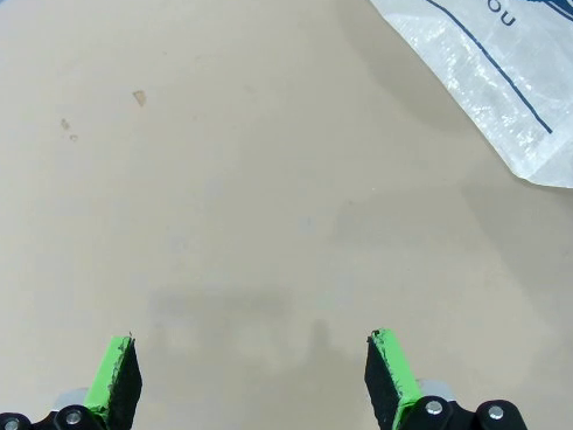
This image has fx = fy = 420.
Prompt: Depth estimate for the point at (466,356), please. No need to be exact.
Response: 23 cm.

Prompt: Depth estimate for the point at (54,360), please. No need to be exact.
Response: 25 cm.

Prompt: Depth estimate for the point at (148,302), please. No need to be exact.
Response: 25 cm.

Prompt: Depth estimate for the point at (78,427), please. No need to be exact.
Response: 8 cm.

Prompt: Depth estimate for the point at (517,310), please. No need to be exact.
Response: 24 cm.

